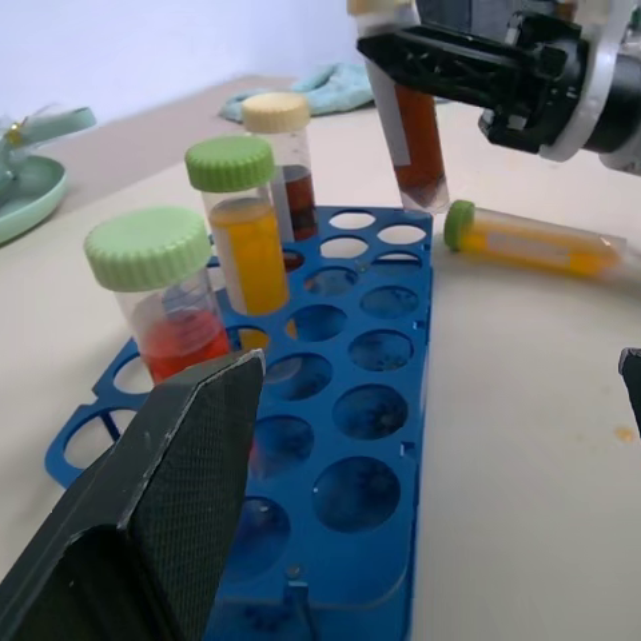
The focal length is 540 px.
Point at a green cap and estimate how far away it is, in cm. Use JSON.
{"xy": [460, 225], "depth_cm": 35.0}
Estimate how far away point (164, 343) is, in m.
0.169
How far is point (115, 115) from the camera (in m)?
0.673
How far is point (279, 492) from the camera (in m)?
0.166
